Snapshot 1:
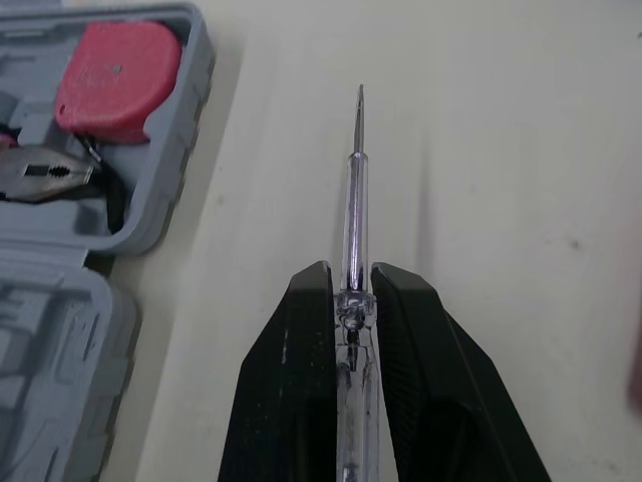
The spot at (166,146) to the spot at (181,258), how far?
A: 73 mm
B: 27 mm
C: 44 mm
C
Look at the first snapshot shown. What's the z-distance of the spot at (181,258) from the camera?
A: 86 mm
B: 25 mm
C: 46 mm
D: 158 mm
D
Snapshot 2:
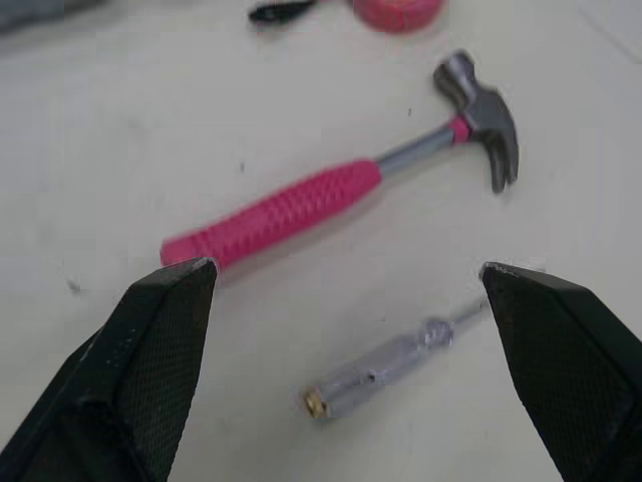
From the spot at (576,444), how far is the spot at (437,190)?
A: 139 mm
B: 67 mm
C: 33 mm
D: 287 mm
A
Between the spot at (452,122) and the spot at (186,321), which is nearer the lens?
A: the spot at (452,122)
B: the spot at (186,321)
B
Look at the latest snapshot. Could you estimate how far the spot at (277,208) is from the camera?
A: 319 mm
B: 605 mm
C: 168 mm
C
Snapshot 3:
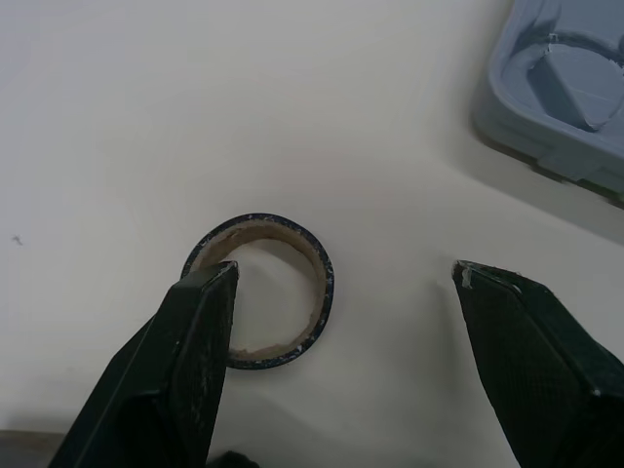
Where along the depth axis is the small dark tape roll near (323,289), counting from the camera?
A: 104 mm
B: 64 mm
A
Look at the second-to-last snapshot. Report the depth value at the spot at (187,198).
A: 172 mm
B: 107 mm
A
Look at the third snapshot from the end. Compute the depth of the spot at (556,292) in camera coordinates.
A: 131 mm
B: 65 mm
A
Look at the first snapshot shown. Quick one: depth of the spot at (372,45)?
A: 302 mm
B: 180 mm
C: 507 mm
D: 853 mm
B
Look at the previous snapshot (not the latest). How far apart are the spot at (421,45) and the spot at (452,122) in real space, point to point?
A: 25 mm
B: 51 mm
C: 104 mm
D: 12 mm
B
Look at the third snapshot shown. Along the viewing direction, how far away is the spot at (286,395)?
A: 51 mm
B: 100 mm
B
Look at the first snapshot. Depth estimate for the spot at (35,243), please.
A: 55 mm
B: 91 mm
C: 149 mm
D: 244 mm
C
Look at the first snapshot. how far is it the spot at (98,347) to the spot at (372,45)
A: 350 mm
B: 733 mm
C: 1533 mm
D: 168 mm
D
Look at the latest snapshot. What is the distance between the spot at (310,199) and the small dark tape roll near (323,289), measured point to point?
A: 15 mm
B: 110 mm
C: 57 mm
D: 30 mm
D
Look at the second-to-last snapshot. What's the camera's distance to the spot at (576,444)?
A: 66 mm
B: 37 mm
A
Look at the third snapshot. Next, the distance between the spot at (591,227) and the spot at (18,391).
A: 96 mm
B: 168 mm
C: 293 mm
B
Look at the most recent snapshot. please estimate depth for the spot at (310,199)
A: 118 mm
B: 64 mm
A
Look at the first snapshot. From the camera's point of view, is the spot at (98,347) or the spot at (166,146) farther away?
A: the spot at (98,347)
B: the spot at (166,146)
B
